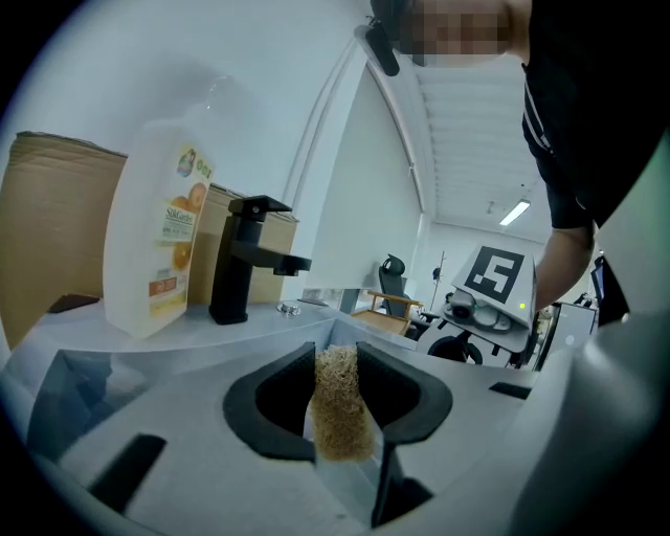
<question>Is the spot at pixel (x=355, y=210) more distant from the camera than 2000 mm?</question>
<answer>no</answer>
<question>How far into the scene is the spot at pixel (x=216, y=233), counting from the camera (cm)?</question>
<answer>23.6 cm</answer>
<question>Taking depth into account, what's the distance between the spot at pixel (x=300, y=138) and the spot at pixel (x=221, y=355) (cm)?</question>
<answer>50.4 cm</answer>
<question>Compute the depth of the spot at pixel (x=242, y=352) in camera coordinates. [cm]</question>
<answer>16.6 cm</answer>
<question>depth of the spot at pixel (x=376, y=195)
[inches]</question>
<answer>47.8 in</answer>
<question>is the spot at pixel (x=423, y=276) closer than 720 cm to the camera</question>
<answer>yes</answer>
